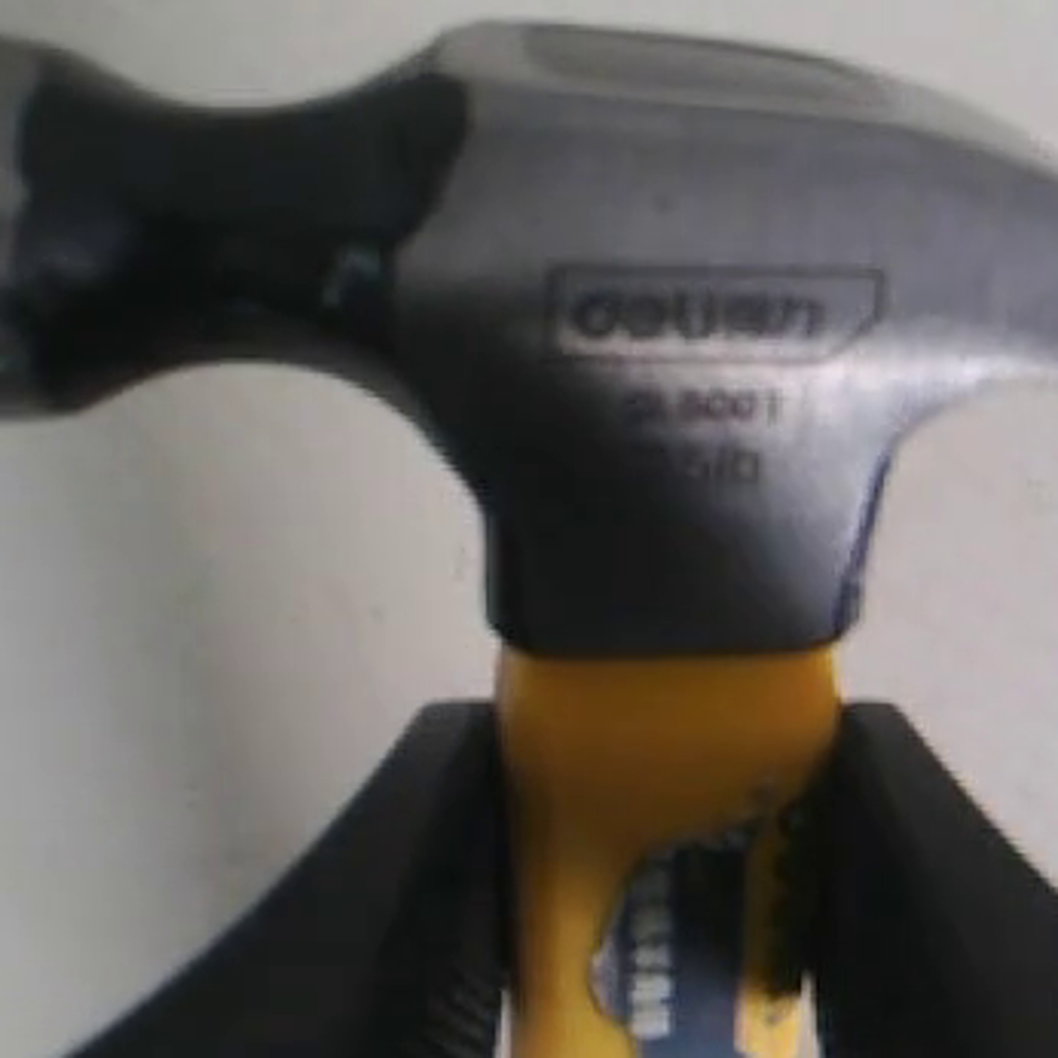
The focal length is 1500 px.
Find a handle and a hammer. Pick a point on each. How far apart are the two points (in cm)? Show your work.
Handle: pixel (665, 775), depth ≈ 9.6 cm
Hammer: pixel (665, 279), depth ≈ 7.8 cm
Difference across the image ≈ 3.0 cm
Depth difference = 9.6 − 7.8 = 1.8 cm
Straight-line distance = √(difference across the image² + depth difference²) = √(3.0² + 1.8²) = 3.5 cm
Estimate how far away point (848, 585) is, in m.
0.090
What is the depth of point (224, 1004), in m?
0.075
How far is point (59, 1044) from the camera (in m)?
0.179
